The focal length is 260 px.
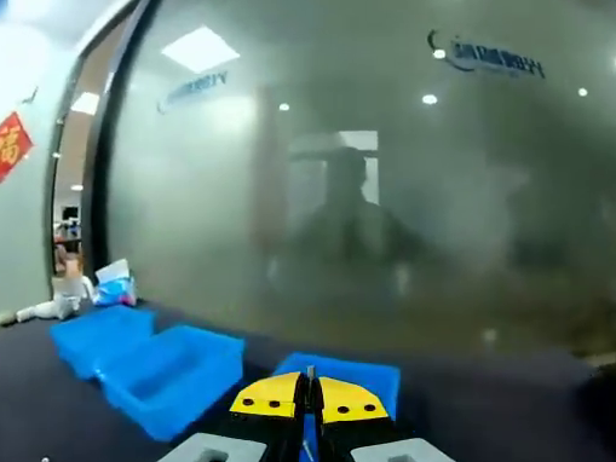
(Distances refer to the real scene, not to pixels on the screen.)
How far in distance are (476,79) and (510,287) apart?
0.349 meters

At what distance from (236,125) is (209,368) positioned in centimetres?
42.5

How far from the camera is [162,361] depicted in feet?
0.882

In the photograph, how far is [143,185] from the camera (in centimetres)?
57.0

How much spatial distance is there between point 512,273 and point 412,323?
0.187 metres

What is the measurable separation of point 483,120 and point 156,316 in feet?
2.392

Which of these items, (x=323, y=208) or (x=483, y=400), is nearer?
(x=483, y=400)

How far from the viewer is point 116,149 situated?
633 mm

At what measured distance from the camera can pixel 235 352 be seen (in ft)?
0.879

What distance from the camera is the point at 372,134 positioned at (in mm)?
378

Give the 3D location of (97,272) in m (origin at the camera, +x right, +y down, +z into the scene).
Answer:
(-0.553, 0.093, 0.498)

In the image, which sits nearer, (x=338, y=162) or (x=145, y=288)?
(x=338, y=162)

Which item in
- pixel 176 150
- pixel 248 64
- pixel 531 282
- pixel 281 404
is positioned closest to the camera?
pixel 281 404

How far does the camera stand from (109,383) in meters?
0.165

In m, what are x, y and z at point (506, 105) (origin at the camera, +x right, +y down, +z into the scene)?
(0.324, -0.219, 0.293)

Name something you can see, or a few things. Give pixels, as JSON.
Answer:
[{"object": "thin screw", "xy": [308, 450]}]

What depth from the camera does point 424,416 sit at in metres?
0.199

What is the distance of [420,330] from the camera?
361mm
